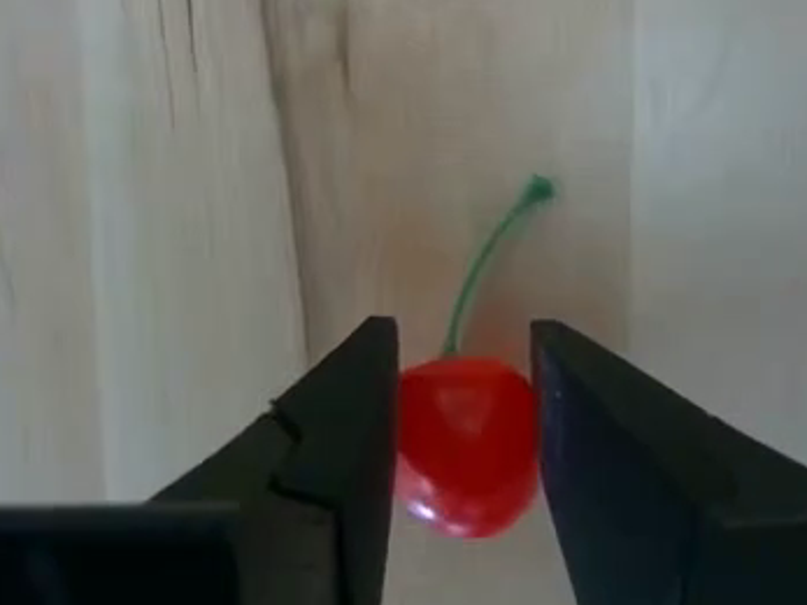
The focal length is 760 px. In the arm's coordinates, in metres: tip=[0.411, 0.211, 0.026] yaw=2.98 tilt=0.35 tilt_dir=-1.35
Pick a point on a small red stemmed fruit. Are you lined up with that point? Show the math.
Small red stemmed fruit: at (468, 401)
Going straight down, the gripper lands at: (464, 351)
Gap right in the image ≈ 0.001 m
Gap up in the image ≈ -0.006 m
Image right, in the arm's axes = (cos(yaw), sin(yaw)) = (cos(2.98), sin(2.98)) = (-0.987, 0.161)
Image up, in the arm's axes = (-sin(yaw), cos(yaw)) = (-0.161, -0.987)
Move = gap right × image right + gap up × image up = 0.001 × (-0.987, 0.161) + (-0.006) × (-0.161, -0.987) = (0.000, 0.006) m
New position = tip + move = (0.411, 0.211) + (0.000, 0.006) = (0.411, 0.217) m
Distance to move = √(0.000² + 0.006²) = 0.006 m
Lined up (within 0.02 m)? 0.006 < 0.02, so yes
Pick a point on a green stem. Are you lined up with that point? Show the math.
Green stem: at (540, 191)
Going straight down, the gripper lands at: (464, 351)
Gap right in the image ≈ 0.011 m
Gap up in the image ≈ 0.023 m
Image right, in the arm's axes = (cos(yaw), sin(yaw)) = (cos(2.98), sin(2.98)) = (-0.987, 0.161)
Image up, in the arm's axes = (-sin(yaw), cos(yaw)) = (-0.161, -0.987)
Move = gap right × image right + gap up × image up = 0.011 × (-0.987, 0.161) + 0.023 × (-0.161, -0.987) = (-0.015, -0.021) m
New position = tip + move = (0.411, 0.211) + (-0.015, -0.021) = (0.396, 0.190) m
Distance to move = √((-0.015)² + (-0.021)²) = 0.026 m
Lined up (within 0.02 m)? 0.026 ≥ 0.02, so no
